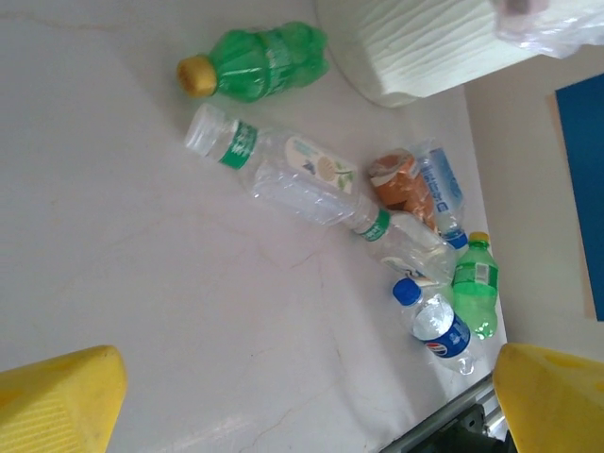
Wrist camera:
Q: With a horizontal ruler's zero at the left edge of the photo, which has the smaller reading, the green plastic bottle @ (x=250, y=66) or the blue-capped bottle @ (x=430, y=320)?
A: the green plastic bottle
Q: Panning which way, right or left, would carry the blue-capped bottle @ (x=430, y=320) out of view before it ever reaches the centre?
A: left
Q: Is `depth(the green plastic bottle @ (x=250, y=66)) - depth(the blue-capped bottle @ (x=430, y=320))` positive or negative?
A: negative
